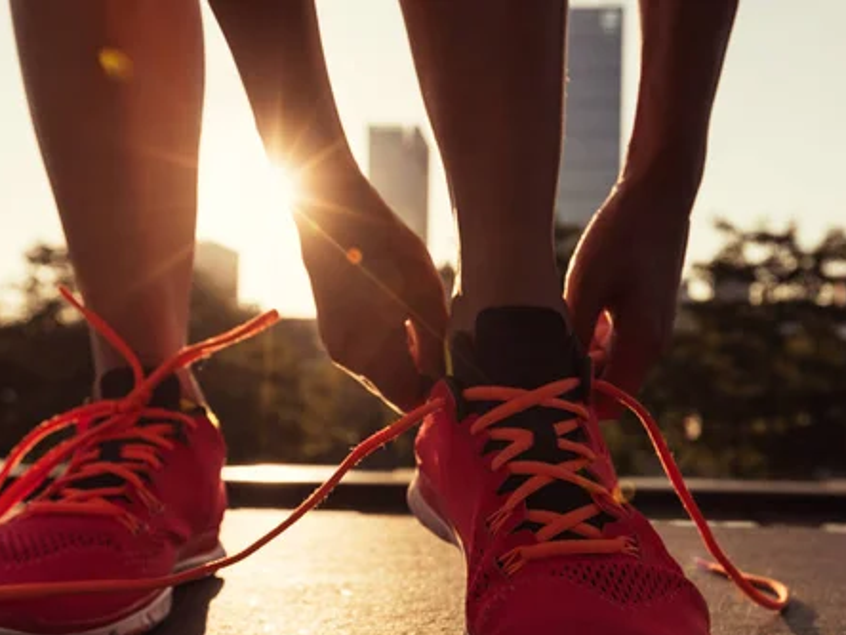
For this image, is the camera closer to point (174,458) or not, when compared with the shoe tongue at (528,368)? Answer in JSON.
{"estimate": false}
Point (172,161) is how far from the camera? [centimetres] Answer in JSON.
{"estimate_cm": 82.8}
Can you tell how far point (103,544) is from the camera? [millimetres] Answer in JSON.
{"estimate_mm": 693}
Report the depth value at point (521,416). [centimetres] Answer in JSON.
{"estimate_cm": 66.2}
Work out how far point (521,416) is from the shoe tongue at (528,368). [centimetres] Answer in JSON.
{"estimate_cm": 2.2}
